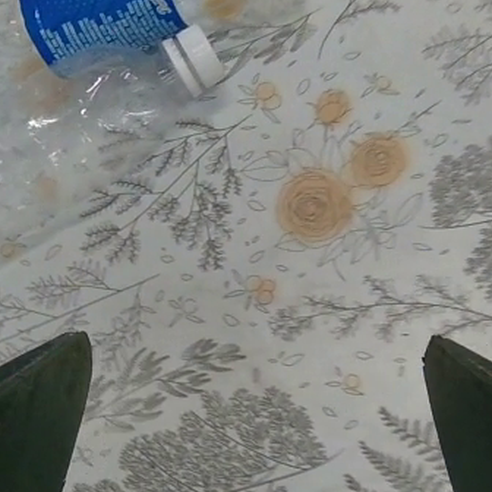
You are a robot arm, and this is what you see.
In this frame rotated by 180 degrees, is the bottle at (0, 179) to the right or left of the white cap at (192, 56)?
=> Right
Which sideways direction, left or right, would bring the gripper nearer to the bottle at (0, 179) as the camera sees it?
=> Left
